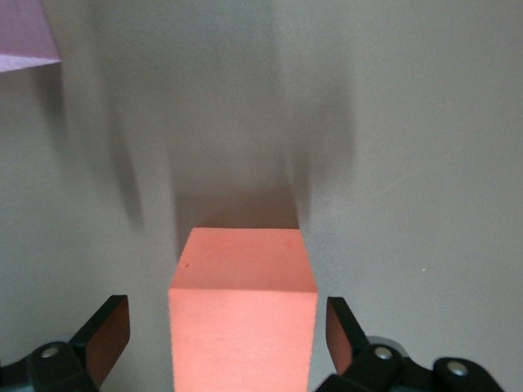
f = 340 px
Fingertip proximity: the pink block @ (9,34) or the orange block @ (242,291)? the orange block
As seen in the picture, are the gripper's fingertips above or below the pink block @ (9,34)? below
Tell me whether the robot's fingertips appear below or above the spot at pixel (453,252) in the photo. below
